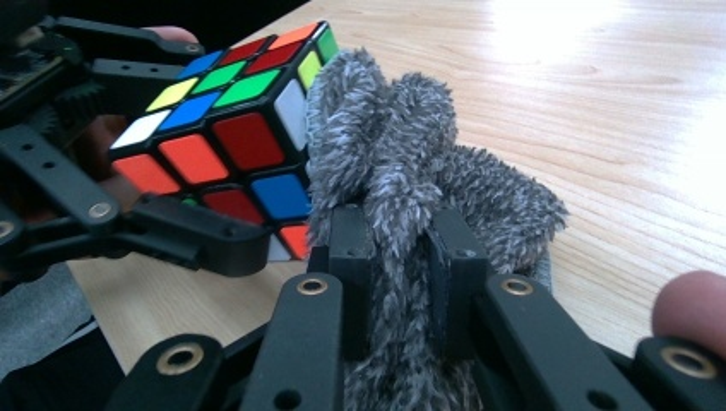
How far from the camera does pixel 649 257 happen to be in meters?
0.170

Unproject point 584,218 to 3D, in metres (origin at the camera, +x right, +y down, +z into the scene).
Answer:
(0.115, 0.007, 0.192)

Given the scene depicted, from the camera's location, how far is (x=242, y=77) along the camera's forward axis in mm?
102

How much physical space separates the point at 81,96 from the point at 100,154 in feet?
0.129

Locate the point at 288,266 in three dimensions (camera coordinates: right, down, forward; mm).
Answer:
(-42, 35, 216)

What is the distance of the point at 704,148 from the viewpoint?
205 mm

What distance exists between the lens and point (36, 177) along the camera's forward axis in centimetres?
10.7

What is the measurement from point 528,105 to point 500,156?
59 mm

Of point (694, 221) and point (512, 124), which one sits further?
point (512, 124)

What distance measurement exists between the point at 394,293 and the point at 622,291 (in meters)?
0.136

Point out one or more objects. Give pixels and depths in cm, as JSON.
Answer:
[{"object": "cube", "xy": [232, 129], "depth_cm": 8.9}]

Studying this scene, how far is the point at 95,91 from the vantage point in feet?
0.453

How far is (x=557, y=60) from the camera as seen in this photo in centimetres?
29.7

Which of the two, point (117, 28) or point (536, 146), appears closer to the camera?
point (117, 28)

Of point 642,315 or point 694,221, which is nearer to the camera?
point 642,315

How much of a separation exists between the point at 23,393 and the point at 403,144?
1.122 ft

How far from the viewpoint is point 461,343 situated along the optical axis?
0.249 feet

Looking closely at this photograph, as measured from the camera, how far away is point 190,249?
11.0 cm
